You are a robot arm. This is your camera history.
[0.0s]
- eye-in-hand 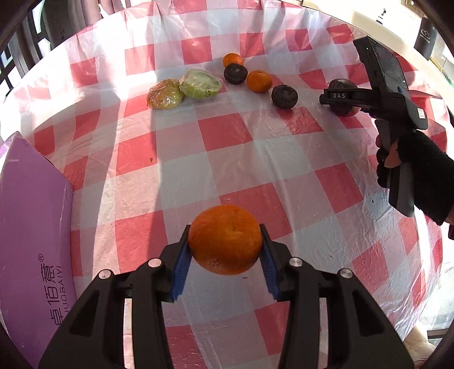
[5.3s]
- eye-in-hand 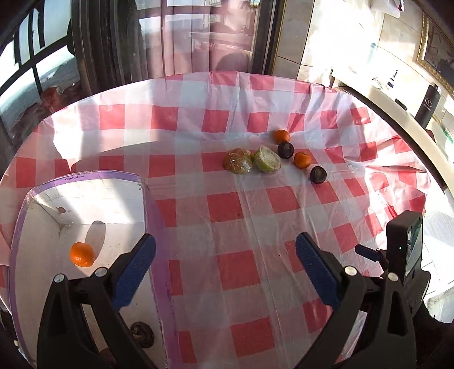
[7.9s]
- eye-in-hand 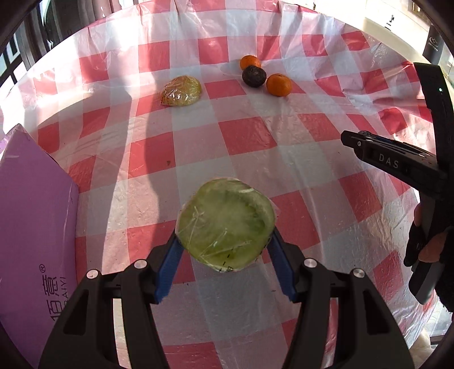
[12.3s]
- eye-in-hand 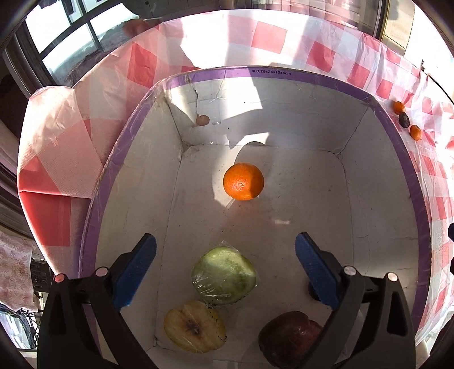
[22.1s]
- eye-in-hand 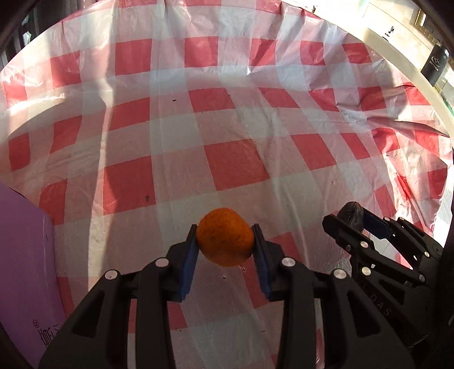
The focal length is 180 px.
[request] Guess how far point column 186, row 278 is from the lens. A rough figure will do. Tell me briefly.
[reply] Roughly 3 inches from the viewpoint.
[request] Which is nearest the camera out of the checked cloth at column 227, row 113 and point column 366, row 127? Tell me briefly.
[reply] the checked cloth at column 227, row 113
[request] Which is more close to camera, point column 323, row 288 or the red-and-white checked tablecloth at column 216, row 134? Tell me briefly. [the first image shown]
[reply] Point column 323, row 288.
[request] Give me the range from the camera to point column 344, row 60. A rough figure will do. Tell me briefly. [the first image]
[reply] 9 inches from the camera.
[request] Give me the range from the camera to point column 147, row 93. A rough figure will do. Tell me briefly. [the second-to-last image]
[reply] Depth: 6 inches.
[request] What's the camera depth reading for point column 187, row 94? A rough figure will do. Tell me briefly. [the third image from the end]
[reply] I'd say 8 inches.
